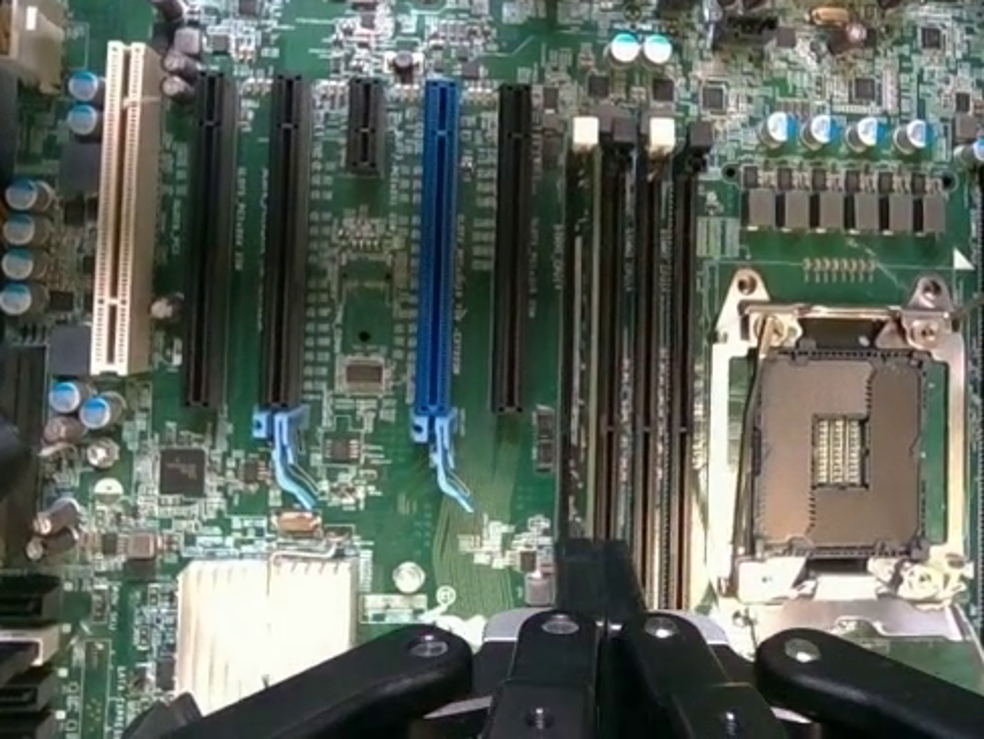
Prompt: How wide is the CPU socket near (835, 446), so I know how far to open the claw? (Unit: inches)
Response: Roughly 3.1 in.

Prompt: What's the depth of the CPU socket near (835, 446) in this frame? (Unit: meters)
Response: 0.228 m.

